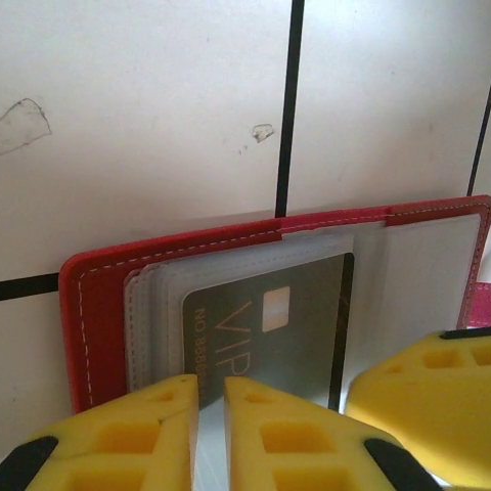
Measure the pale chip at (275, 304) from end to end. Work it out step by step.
Physical span ~ 1.0 cm
Edge pixels: (274, 328), (277, 289)
Apparent span = sqrt((277 - 274)**2 + (328 - 289)**2) = 39 px
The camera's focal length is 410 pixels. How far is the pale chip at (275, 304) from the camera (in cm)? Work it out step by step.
Depth = focal length * physical span / apparent span = 410 * 1.0 / 39 = 10.5 cm
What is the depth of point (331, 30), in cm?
10.2
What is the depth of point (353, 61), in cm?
10.9
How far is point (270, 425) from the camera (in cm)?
6.9
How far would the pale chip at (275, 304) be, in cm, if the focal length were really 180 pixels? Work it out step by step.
Depth = focal length * physical span / apparent span = 180 * 1.0 / 39 = 4.6 cm
